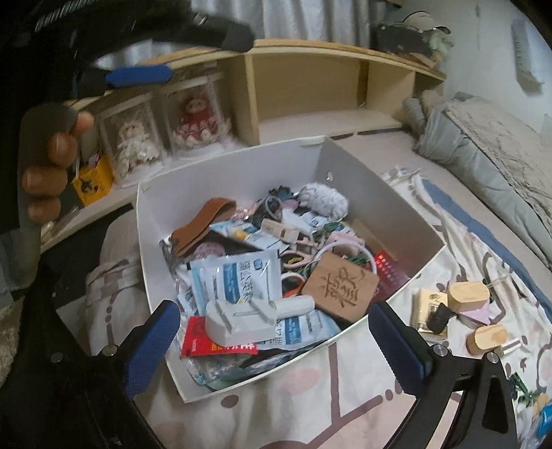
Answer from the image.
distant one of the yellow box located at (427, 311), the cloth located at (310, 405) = yellow box
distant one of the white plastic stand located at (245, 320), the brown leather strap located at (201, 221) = brown leather strap
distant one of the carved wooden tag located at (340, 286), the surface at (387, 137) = surface at (387, 137)
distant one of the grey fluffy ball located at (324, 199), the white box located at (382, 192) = grey fluffy ball
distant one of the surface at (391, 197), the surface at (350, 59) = surface at (350, 59)
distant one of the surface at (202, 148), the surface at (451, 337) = surface at (202, 148)
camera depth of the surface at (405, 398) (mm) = 168
